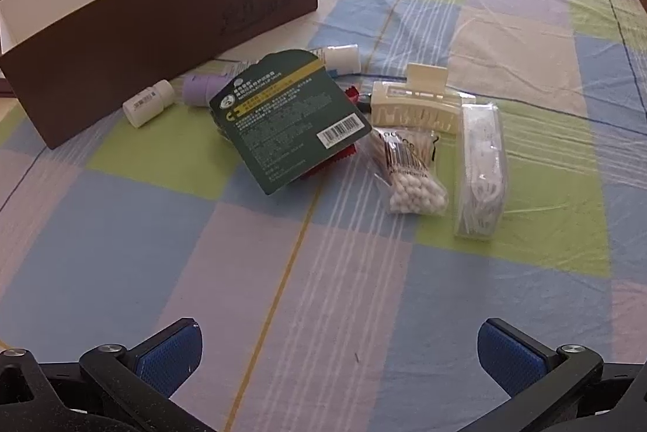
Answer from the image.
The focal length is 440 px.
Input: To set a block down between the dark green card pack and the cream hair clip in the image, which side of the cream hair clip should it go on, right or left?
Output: left
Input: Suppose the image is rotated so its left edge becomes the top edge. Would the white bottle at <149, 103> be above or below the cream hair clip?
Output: above
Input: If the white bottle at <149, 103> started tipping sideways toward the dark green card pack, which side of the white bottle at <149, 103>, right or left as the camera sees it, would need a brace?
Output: right
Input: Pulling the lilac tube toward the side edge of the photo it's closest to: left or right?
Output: left
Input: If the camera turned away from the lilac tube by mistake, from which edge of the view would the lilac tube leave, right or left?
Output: left
